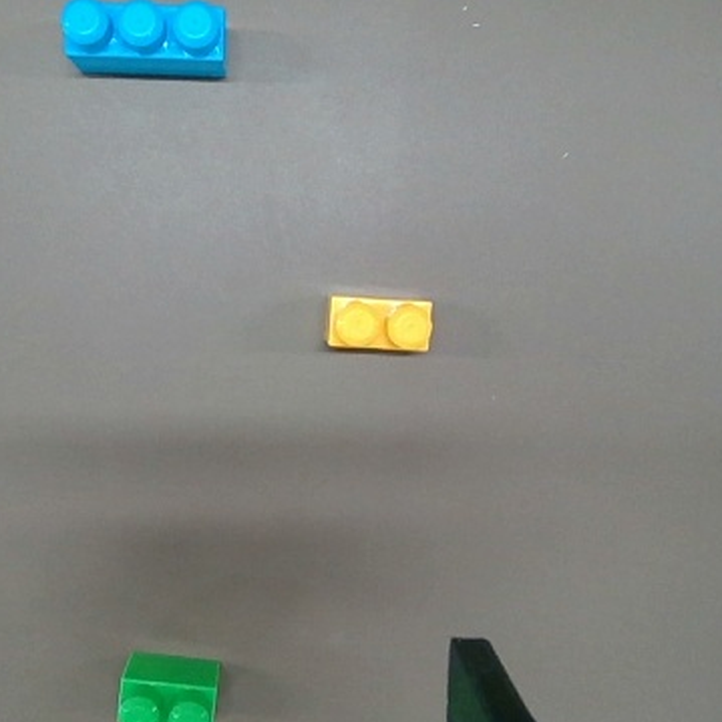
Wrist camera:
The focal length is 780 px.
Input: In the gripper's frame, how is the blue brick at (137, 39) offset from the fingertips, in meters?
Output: Left: 0.068 m, then up: 0.222 m, then forward: 0.306 m
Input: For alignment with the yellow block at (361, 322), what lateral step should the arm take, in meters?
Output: Right: 0.064 m
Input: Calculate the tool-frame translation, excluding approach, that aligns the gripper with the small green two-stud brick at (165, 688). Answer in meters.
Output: Left: 0.058 m, then down: 0.178 m
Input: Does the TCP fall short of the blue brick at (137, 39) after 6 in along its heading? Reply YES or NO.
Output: YES
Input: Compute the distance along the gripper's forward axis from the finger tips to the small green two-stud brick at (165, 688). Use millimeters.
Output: Around 322 mm
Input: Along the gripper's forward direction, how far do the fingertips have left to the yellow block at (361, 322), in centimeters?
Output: Around 31.3 cm
